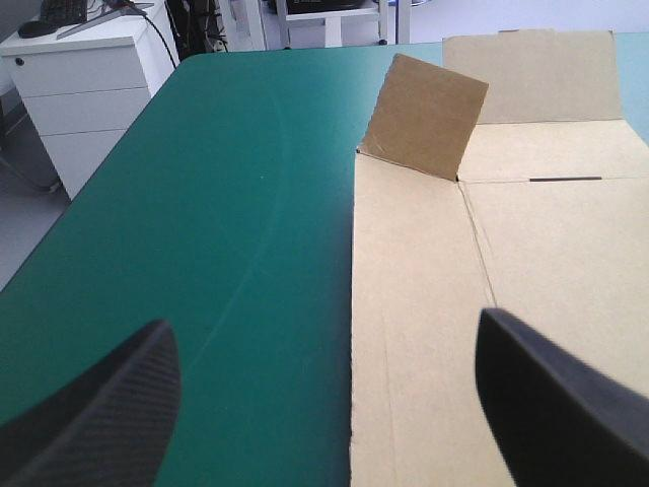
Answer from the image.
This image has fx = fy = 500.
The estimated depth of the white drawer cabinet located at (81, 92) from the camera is 1528 millimeters.
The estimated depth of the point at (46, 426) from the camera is 75 millimeters.
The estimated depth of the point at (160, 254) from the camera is 407 millimeters.
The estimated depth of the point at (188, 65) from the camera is 720 millimeters.
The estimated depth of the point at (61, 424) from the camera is 75 millimeters.
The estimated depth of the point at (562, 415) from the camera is 81 millimeters.
